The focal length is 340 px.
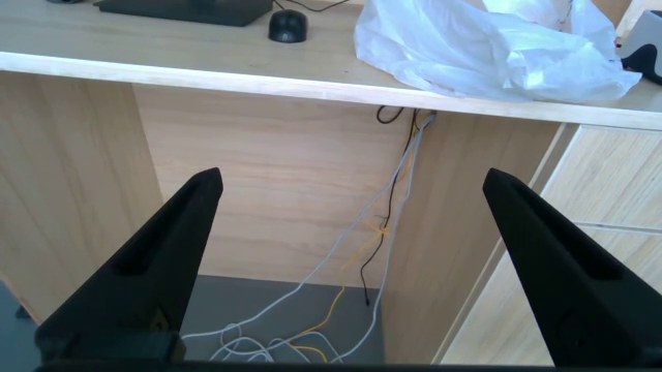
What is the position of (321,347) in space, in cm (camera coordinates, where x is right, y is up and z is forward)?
(-2.1, -46.6, 100.9)

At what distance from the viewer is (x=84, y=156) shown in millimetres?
665

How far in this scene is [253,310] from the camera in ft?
3.555

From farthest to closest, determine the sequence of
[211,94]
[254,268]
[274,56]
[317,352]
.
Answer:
[254,268]
[317,352]
[211,94]
[274,56]

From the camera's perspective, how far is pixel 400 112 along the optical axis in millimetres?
778

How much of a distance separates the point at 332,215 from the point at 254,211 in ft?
0.751

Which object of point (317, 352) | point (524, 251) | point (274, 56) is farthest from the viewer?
point (317, 352)

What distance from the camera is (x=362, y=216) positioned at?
3.184 feet

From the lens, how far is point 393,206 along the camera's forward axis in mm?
914

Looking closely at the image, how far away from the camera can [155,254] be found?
0.087 meters

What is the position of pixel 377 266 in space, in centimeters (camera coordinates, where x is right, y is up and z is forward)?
(15.5, -23.8, 108.0)

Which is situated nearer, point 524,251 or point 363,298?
point 524,251

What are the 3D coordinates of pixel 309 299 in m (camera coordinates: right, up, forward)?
(-0.061, -0.352, 1.109)

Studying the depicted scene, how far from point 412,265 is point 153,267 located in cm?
77.8

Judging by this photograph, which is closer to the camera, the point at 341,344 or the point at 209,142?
the point at 209,142

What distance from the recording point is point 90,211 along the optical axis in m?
0.716

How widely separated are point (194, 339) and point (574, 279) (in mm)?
1131

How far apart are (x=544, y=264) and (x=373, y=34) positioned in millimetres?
322

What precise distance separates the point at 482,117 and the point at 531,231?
475 millimetres

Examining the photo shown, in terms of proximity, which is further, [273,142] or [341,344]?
[341,344]

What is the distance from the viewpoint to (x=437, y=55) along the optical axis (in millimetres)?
307

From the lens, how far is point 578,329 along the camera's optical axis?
0.080 m

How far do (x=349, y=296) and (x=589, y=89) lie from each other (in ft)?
3.131
